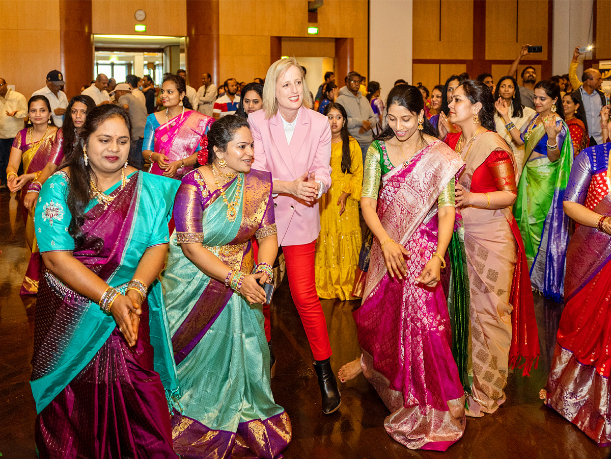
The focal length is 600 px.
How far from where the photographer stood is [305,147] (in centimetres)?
280

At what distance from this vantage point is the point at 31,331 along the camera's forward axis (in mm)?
3834

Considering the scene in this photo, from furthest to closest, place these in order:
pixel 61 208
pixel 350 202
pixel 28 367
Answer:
pixel 350 202, pixel 28 367, pixel 61 208

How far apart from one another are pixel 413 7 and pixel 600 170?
40.8 ft

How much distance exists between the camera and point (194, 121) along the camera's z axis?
4188 mm

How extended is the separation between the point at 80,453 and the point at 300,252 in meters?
1.23

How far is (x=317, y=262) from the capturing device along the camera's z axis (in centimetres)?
477

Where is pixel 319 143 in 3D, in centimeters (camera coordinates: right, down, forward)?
(7, -40, 284)

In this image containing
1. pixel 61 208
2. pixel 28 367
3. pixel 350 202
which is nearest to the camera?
pixel 61 208

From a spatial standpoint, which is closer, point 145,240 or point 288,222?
point 145,240

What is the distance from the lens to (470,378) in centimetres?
279

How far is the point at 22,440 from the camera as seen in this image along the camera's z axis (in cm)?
253

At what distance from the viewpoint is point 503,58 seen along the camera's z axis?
14.8m

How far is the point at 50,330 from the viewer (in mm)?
2068

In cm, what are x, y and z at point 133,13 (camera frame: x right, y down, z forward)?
(-369, -464, 1294)

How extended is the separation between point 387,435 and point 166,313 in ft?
3.56

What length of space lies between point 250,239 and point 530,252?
3.08 m

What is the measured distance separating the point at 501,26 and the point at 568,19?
1.51 m

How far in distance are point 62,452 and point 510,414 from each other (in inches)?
75.2

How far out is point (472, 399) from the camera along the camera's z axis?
9.09 feet

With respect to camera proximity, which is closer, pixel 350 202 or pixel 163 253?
pixel 163 253

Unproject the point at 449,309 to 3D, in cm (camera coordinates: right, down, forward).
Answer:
(65, 36, 273)

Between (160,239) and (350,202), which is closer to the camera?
(160,239)
